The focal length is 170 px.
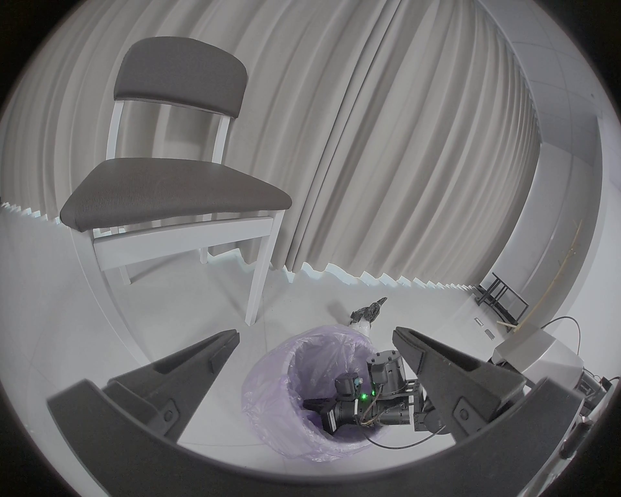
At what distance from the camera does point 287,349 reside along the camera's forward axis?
0.879 ft

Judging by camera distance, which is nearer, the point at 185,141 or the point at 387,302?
the point at 185,141

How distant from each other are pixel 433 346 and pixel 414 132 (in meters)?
0.950

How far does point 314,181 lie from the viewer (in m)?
0.635

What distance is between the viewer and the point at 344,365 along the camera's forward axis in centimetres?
31.2

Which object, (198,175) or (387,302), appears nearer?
(198,175)

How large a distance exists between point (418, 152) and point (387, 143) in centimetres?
16.4

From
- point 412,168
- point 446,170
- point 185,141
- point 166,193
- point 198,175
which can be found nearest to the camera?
point 166,193

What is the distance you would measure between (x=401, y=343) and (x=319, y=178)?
64.1 centimetres

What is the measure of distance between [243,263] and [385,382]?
29.76 inches

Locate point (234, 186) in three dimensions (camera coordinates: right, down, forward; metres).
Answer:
(-0.135, -0.113, 0.273)

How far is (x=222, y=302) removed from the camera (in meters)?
0.557

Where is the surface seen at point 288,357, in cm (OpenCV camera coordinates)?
(-3.8, 18.5, 25.6)

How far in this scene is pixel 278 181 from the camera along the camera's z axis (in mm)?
646

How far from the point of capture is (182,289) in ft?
1.723

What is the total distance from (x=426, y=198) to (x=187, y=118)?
120.3 centimetres

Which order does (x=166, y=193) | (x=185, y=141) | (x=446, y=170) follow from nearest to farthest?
(x=166, y=193)
(x=185, y=141)
(x=446, y=170)

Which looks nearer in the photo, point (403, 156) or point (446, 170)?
point (403, 156)

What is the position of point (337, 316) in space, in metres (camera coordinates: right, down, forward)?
(0.119, 0.297, 0.707)

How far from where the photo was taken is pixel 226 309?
538 mm

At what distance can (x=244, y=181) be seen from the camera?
0.333 m

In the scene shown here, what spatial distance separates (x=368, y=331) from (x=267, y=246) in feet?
1.709

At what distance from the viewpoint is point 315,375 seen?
29.7cm
